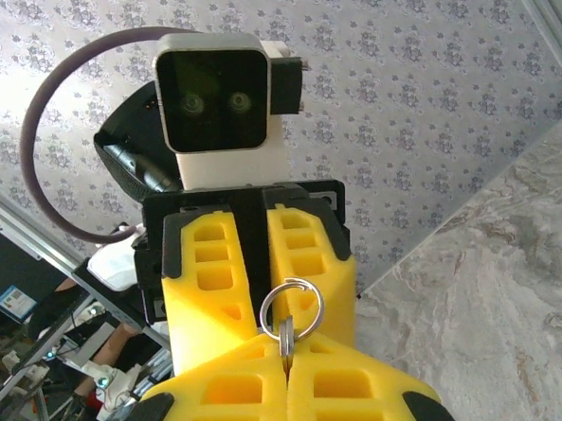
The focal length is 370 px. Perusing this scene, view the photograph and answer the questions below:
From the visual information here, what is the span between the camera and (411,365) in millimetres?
553

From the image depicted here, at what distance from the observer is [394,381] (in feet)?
0.216

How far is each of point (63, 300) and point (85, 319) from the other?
0.079m

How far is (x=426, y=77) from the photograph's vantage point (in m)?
0.734

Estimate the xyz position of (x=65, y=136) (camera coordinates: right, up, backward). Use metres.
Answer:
(-0.407, 0.140, -0.699)

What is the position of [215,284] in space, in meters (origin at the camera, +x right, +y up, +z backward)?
(-0.021, -0.023, -0.117)

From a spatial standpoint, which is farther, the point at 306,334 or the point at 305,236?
the point at 305,236

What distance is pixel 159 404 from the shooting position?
61 mm

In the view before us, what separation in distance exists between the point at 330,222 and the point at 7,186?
79.6 centimetres

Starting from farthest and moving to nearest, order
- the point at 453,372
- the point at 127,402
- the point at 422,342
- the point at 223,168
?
the point at 127,402 > the point at 422,342 > the point at 453,372 > the point at 223,168

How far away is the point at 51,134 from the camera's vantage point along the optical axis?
69.5cm

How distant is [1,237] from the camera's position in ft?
2.754

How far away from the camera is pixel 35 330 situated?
82.3cm

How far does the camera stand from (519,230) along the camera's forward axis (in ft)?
1.930

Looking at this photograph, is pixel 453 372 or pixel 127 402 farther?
pixel 127 402

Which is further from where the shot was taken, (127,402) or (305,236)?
(127,402)

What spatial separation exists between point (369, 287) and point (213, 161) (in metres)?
0.673

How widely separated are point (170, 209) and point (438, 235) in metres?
0.675

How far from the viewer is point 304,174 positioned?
76.5cm

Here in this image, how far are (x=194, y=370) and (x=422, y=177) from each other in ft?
2.606

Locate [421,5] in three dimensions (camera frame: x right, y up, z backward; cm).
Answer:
(26.6, 39.1, -69.5)

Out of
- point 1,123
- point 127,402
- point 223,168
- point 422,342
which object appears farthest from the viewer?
point 127,402

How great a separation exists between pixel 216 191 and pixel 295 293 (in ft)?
0.226
